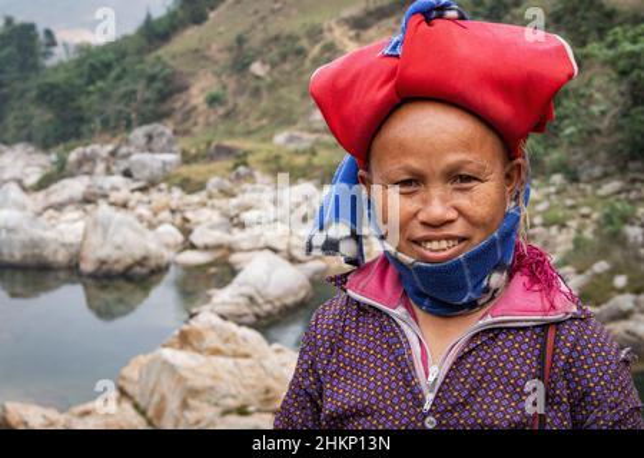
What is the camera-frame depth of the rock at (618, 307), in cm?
540.2
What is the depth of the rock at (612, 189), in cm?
806.2
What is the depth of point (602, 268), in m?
6.039
